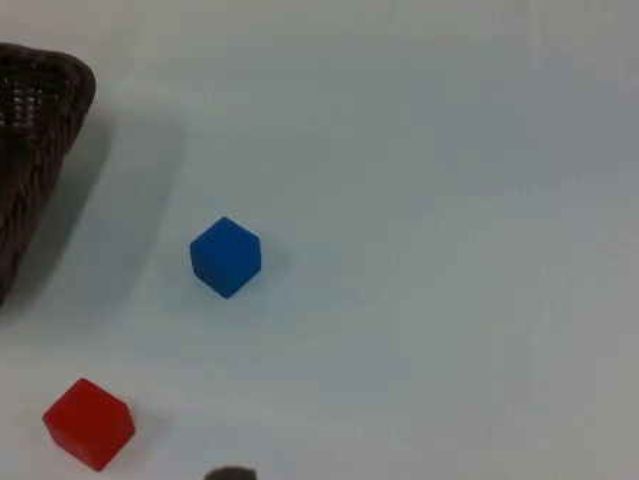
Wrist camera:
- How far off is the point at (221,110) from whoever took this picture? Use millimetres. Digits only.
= 625
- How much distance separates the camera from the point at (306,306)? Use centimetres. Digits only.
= 50.2
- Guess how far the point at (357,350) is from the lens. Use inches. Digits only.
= 18.9
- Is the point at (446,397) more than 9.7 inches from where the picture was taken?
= Yes
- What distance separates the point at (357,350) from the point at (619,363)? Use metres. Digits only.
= 0.139
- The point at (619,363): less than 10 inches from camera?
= No
